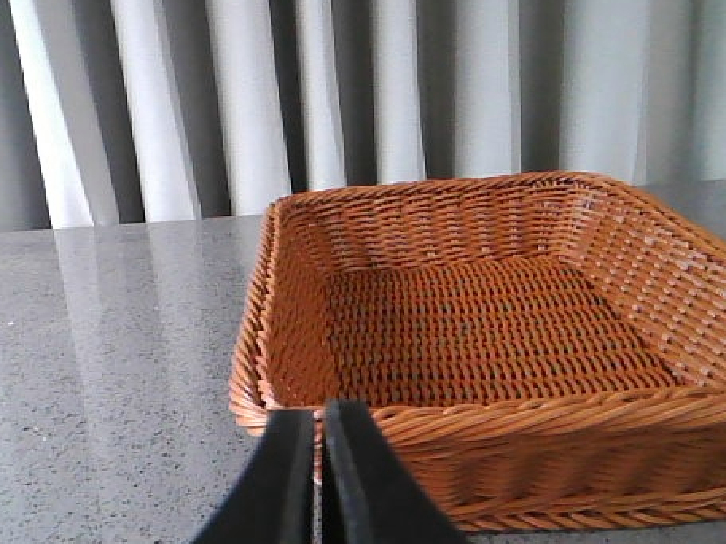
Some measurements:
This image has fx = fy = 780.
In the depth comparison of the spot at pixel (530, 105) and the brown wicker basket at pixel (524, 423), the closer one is the brown wicker basket at pixel (524, 423).
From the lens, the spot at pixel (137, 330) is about 51.4 centimetres away.
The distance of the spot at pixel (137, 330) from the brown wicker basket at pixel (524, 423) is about 32.9 centimetres.
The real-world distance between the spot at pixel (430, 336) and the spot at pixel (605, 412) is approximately 19.5 centimetres.
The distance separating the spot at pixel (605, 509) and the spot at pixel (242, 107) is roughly 55.6 centimetres.
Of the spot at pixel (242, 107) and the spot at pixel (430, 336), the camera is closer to the spot at pixel (430, 336).
